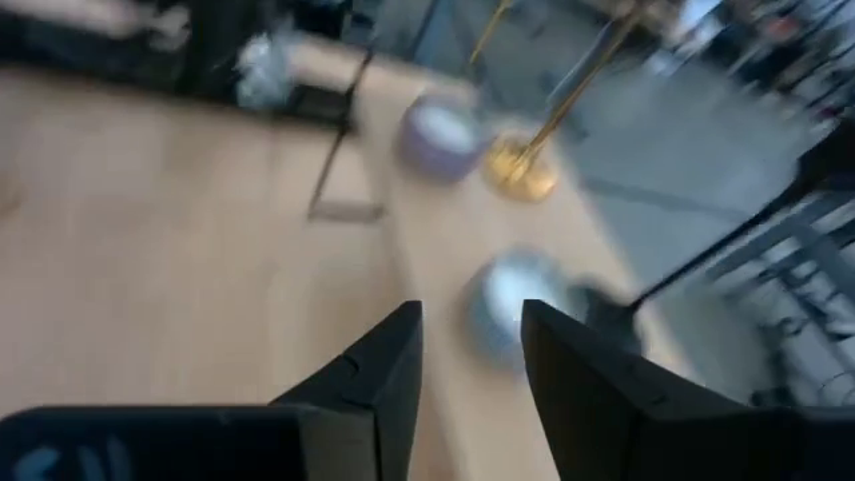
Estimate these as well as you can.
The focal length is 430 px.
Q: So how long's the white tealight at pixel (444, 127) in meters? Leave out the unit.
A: 0.045
